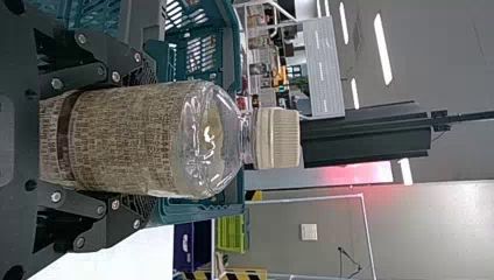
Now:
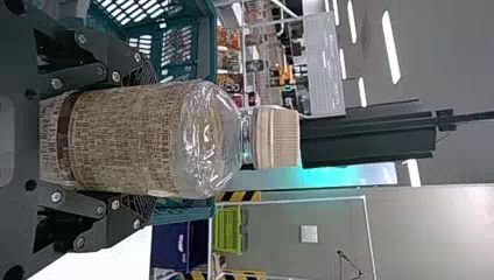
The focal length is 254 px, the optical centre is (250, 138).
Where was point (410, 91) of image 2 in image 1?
[403, 93]
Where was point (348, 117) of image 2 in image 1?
[347, 118]
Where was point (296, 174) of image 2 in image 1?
[299, 174]
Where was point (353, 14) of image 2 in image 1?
[345, 16]
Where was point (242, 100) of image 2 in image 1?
[246, 103]
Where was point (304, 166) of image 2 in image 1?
[306, 166]
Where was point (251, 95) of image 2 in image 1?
[254, 97]
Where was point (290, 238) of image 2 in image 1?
[291, 236]
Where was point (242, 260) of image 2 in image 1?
[244, 259]
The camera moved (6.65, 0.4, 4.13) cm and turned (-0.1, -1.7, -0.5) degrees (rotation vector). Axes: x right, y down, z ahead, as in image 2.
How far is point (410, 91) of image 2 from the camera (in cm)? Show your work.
Same point in image 1: (403, 93)
Lens distortion: small
Corrected for the turn = (403, 93) rotated by (0.1, 1.7, 0.5) degrees = (414, 93)
Parallax in x = 414 − 410 = 4 px, too small to triangulate
Estimated depth ≈ 355.1 cm
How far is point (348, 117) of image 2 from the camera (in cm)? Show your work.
Same point in image 1: (347, 118)
Lens distortion: small
Corrected for the turn = (347, 118) rotated by (0.1, 1.7, 0.5) degrees = (356, 118)
Parallax in x = 356 − 348 = 8 px, too small to triangulate
Estimated depth ≈ 145.3 cm
